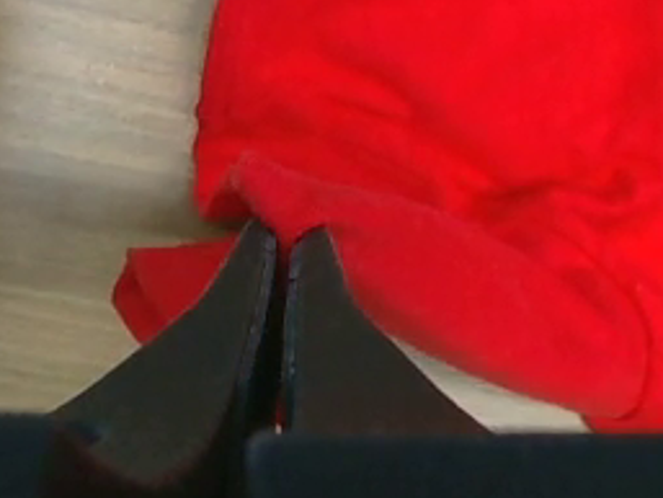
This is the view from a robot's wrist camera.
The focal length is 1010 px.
Between the point at (272, 300) and the point at (646, 189), the nearer to the camera turns out to be the point at (272, 300).
Comparing the point at (290, 251) with the point at (122, 114), the nearer to the camera is the point at (290, 251).
The real-world distance between the point at (277, 76) and the point at (122, 114) is approximately 47 millimeters.
The distance from the point at (272, 300) to the point at (646, 189) is 249 millimeters.
Relative to the camera, the point at (32, 47) sits at a depth of 287 millimeters.
